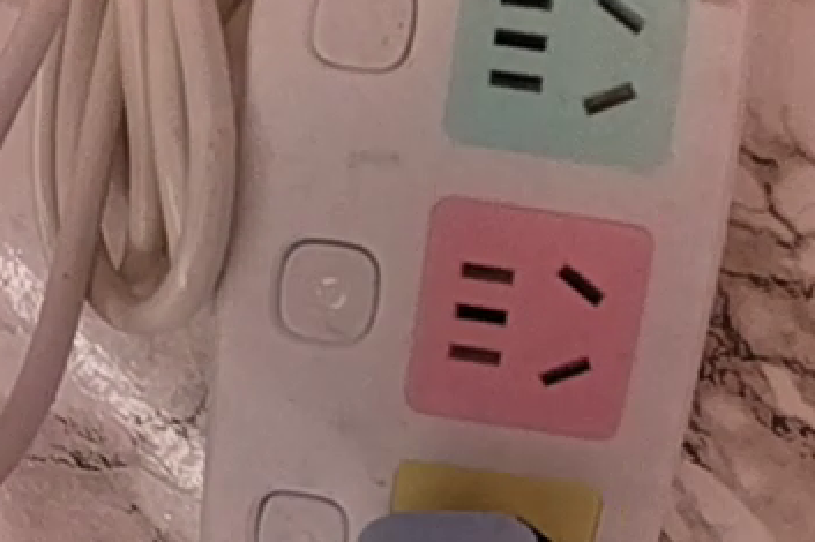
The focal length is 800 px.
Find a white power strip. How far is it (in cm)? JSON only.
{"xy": [495, 70], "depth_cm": 11.3}
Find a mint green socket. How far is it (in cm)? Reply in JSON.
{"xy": [571, 26], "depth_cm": 11.1}
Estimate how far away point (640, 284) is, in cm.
11.7
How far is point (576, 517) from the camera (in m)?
0.125
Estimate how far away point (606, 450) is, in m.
0.122
